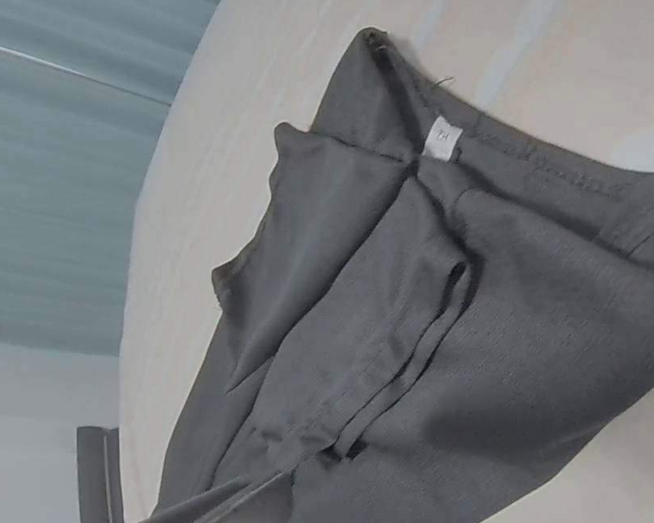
Question: what's the gap in depth from point (257,416) to point (125,79)
No need to be exact.
Answer: about 136 centimeters

Question: Could you estimate how far point (643,26) is from the camera? No need to be exact.
Answer: about 9 centimeters

Question: I'm trying to tell which is farther from the camera, point (581,464) or point (396,51).
Answer: point (396,51)

Question: Tell me how far into the scene point (240,496) sits, measured from the camera. No need to be exact.
Answer: about 8 centimeters

Question: What's the distance to point (644,318) from the camera position? No need to be exact.
Answer: about 8 centimeters

